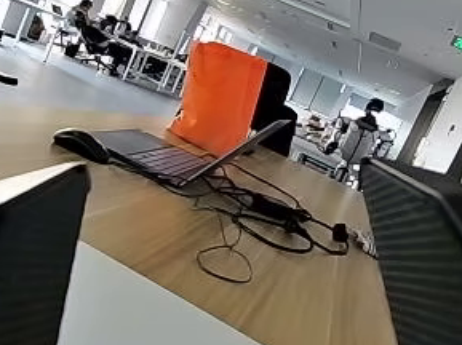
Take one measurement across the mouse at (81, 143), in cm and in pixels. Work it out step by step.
Actual size ≈ 8.8 cm
Edge pixels: (57, 131), (109, 157)
Size in the image = √((109 - 57)² + (157 - 131)²) = 58 px
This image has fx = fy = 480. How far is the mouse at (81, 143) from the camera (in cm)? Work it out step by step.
Distance = focal length × actual size / size in the image = 480 × 8.8 / 58 = 72.8 cm
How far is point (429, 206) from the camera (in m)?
0.075
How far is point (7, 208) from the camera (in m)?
0.069
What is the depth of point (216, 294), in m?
0.515
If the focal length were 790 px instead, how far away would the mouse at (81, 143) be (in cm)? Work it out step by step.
Distance = focal length × actual size / size in the image = 790 × 8.8 / 58 = 119.9 cm
